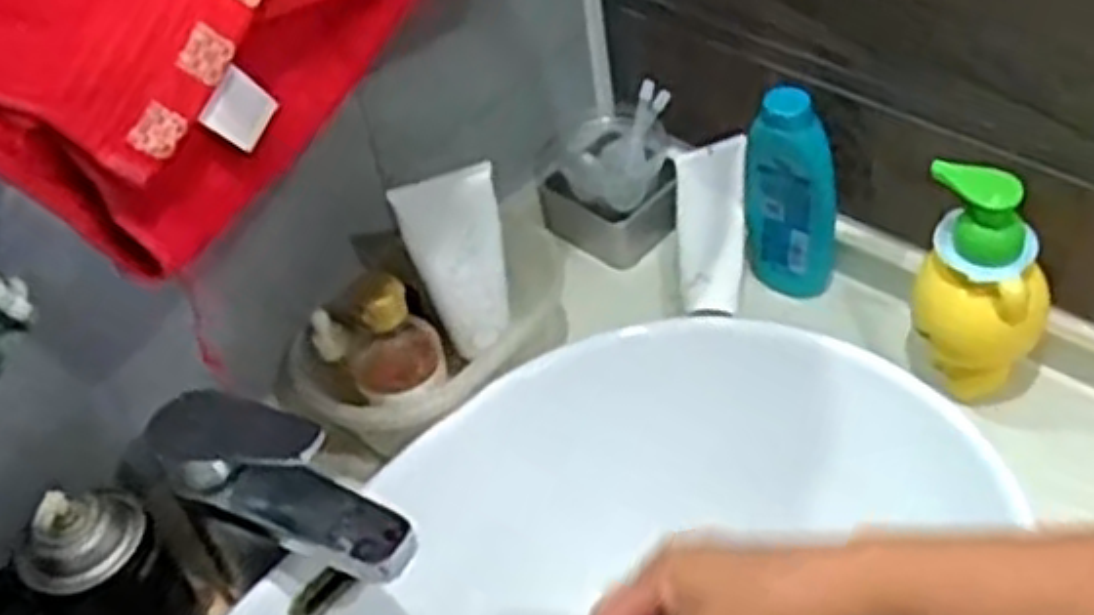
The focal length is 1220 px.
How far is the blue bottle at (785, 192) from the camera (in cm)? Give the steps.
Endpoints: (790, 85), (790, 297)
Physical size ≈ 14.6 cm
Apparent size = 297 − 85 = 212 px
Distance = focal length × physical size / apparent size = 1220 × 14.6 / 212 = 84.0 cm
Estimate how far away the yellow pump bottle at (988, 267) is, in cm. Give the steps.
Endpoints: (999, 168), (966, 404)
Physical size ≈ 15.0 cm
Apparent size = √((999 − 966)² + (404 − 168)²) = 238 px
Distance = focal length × physical size / apparent size = 1220 × 15.0 / 238 = 76.9 cm
